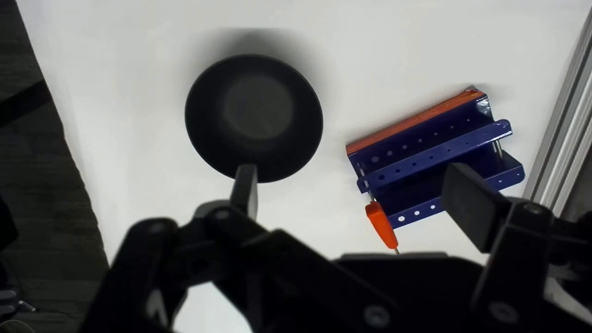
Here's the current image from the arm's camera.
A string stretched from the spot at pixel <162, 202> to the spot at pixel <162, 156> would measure 3 inches.
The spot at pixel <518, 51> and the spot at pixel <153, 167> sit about 22 inches from each other.
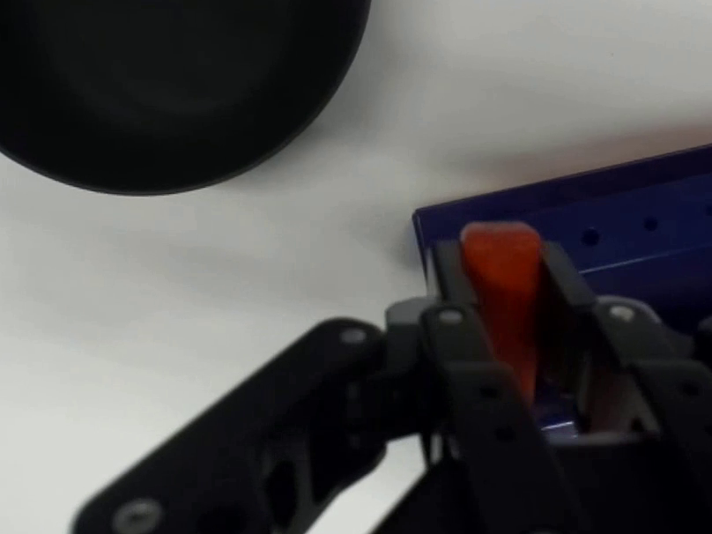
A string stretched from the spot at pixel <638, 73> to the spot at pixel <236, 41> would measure 8 inches.
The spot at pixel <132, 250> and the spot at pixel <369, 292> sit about 5 inches from each other.
